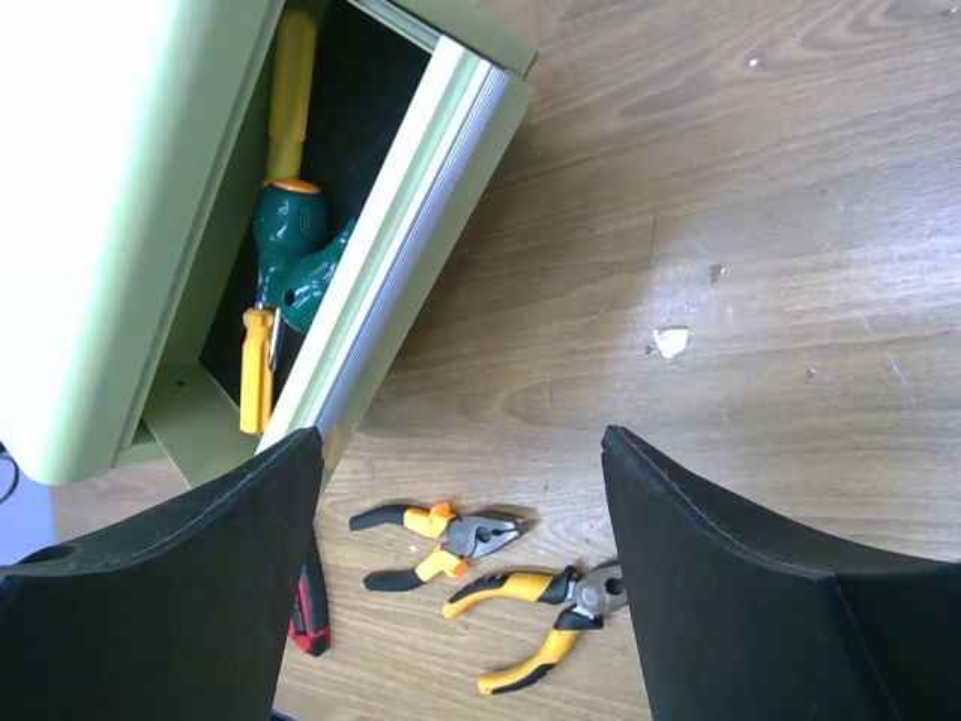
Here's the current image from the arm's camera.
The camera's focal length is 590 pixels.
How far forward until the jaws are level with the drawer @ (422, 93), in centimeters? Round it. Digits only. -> 10
